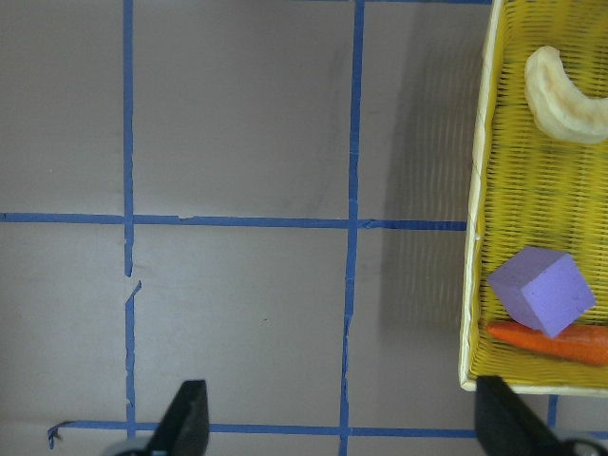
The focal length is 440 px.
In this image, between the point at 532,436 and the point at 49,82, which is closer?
the point at 532,436

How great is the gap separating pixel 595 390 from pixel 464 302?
0.508ft

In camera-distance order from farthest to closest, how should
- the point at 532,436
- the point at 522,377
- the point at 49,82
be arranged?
the point at 49,82 → the point at 522,377 → the point at 532,436

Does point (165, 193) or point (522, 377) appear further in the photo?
point (165, 193)

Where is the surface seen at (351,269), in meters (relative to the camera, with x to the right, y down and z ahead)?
(0.050, 0.044, 0.486)

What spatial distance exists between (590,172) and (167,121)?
17.88 inches

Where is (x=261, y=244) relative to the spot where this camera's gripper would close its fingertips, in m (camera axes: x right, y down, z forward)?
(-0.060, -0.041, 0.323)

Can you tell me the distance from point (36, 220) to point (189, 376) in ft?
0.792

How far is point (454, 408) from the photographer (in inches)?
19.79

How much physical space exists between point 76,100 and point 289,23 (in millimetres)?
240

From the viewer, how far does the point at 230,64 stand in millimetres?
463

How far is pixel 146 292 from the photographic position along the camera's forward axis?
49.1cm

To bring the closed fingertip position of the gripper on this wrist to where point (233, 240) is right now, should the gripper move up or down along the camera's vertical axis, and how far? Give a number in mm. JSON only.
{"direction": "up", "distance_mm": 46}

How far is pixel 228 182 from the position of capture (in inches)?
18.77

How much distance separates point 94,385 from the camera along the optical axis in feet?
1.649

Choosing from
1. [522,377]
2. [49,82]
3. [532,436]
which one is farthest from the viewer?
[49,82]

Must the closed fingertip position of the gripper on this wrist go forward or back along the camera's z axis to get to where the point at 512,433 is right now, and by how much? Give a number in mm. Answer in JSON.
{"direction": "back", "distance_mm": 42}

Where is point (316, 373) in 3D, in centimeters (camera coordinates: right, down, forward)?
(1.3, 16.3, 49.9)

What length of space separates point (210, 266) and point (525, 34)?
41.0 cm

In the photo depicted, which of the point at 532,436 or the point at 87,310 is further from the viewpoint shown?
the point at 87,310

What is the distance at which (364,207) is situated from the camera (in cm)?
47.9

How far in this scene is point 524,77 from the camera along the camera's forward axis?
0.439 meters

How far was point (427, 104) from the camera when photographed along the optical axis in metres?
0.467

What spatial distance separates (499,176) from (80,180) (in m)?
0.450

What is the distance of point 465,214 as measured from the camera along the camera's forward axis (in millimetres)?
479

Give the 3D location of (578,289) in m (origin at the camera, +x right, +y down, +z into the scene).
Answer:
(0.257, 0.056, 0.414)

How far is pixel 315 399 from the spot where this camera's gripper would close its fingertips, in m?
0.367
